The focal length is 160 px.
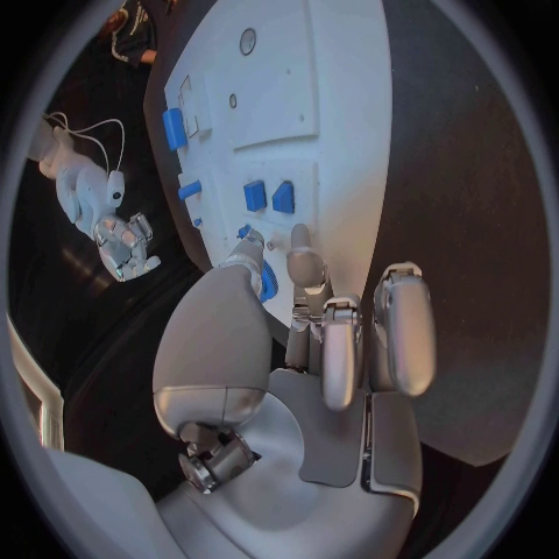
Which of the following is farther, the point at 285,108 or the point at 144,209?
the point at 144,209

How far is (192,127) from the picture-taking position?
0.496ft

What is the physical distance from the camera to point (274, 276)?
0.22 meters

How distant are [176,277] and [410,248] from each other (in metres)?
1.13

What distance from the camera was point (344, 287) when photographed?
15.0 cm

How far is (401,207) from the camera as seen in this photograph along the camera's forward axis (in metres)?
0.09

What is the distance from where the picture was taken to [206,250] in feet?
1.30

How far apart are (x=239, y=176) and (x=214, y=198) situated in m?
0.09

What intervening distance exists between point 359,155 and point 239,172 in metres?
0.13

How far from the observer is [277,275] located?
21.7 centimetres

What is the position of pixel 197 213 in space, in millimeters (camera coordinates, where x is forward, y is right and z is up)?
(291, -174, 112)

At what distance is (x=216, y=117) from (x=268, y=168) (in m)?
0.10

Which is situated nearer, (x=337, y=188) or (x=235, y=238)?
(x=337, y=188)

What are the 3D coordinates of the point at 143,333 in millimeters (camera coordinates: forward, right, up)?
(649, -744, -229)

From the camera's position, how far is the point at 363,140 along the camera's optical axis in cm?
8.0

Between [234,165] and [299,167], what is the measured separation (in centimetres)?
9.5

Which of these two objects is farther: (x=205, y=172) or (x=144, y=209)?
(x=144, y=209)

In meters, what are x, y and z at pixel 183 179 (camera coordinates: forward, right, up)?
(0.276, -0.209, 0.174)

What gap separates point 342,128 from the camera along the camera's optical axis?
8.4 centimetres

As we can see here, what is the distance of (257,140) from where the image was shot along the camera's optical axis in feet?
0.40

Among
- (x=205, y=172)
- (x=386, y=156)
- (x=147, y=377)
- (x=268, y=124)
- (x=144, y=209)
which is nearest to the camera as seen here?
(x=386, y=156)

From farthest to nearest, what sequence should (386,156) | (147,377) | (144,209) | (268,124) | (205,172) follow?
(144,209)
(147,377)
(205,172)
(268,124)
(386,156)

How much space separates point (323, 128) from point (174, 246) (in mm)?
1158
